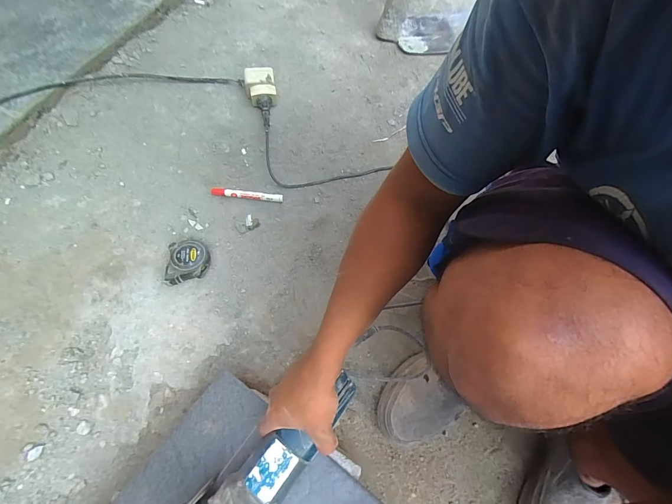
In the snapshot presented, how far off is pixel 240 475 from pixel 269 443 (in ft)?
0.160

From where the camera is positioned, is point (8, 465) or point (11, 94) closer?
point (8, 465)

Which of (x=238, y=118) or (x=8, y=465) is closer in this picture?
(x=8, y=465)

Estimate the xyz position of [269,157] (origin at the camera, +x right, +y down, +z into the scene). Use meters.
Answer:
(-0.153, -0.218, 0.759)

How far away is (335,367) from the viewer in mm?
369

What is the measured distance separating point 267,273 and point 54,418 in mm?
396

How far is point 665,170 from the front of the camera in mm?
174

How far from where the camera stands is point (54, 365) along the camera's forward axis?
54.6cm

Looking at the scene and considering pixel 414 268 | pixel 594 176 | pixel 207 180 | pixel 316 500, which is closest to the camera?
pixel 594 176

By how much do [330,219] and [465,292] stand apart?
0.519 meters

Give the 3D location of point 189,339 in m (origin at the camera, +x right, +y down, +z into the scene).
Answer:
(-0.256, 0.152, 0.577)

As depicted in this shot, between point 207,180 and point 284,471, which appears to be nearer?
point 284,471

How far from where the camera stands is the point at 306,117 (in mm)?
795

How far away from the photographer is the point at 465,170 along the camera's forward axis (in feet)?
0.885

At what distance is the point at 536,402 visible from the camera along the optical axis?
173 millimetres

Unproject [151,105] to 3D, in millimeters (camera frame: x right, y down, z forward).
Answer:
(-437, -346, 780)

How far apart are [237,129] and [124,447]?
0.652m

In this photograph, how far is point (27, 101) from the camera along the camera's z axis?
722 mm

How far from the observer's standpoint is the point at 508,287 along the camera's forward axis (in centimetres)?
18.0

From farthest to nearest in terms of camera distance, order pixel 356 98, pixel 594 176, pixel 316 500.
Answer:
pixel 356 98, pixel 316 500, pixel 594 176

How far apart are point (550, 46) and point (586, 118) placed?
5.2 cm

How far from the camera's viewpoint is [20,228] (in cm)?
64.1

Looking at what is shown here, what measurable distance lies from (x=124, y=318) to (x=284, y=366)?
0.291m
